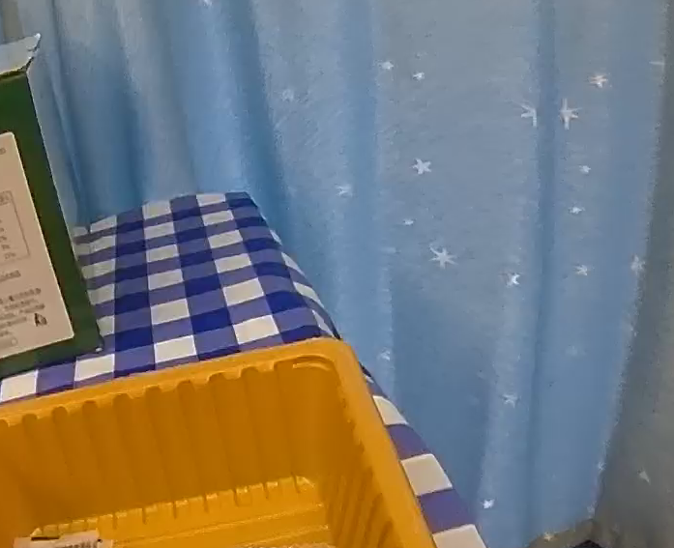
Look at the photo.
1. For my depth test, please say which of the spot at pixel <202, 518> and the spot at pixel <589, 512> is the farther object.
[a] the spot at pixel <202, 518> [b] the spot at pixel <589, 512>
[b]
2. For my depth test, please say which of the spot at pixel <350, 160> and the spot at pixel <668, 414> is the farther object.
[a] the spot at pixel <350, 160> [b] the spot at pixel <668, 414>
[b]
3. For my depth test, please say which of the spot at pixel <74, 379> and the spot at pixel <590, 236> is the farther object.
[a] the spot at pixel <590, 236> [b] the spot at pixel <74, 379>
[a]
